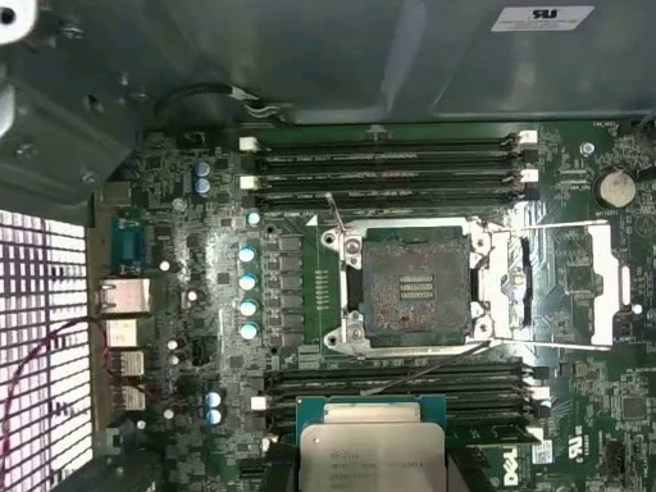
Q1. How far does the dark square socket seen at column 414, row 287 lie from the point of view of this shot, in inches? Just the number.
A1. 10.9

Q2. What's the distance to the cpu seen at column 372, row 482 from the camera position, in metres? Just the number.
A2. 0.146

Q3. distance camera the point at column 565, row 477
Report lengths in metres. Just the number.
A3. 0.273

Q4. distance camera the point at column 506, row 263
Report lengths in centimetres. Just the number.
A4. 27.9

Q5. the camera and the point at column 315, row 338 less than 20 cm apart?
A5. no

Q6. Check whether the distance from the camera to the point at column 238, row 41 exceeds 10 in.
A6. no

